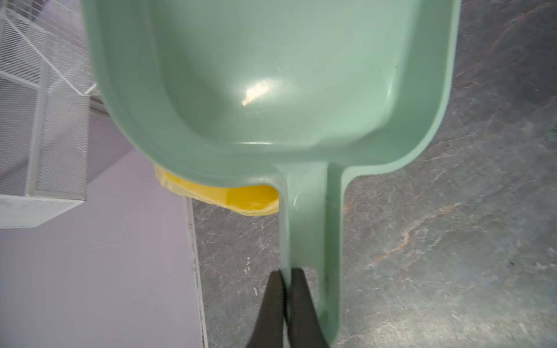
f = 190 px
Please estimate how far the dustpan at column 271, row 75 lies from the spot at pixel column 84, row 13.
Roughly 6.6cm.
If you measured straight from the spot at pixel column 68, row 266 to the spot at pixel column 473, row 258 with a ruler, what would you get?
Roughly 71.8cm.
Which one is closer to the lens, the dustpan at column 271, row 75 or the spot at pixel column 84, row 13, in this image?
The spot at pixel column 84, row 13.
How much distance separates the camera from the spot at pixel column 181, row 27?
Roughly 8.1cm.
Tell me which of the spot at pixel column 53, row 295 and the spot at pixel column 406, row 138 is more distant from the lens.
The spot at pixel column 53, row 295.
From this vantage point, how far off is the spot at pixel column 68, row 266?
Roughly 37.5cm.
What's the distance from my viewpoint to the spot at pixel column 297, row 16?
Roughly 9.3cm.
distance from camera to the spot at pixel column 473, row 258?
Roughly 31.1cm.
